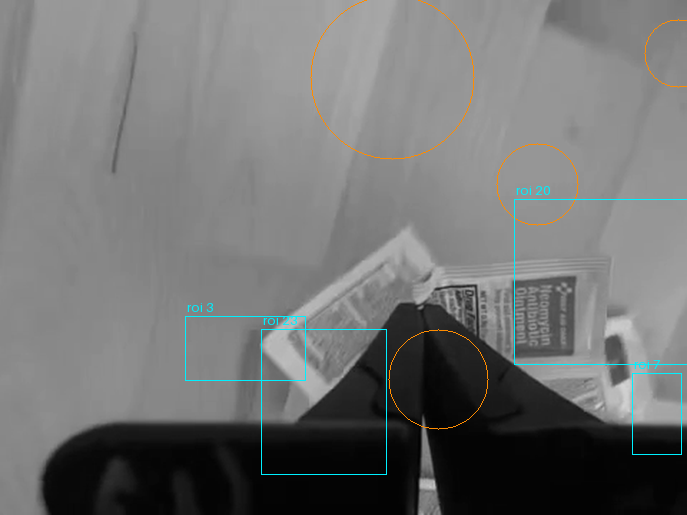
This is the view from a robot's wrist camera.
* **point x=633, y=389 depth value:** 7 inches
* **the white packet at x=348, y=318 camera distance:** 6 inches
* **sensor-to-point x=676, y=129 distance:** 6 inches
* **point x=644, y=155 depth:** 6 inches
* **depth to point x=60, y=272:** 6 inches
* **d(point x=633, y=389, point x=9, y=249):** 9 inches
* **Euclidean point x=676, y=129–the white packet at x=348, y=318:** 5 inches
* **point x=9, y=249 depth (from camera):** 6 inches
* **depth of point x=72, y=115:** 5 inches
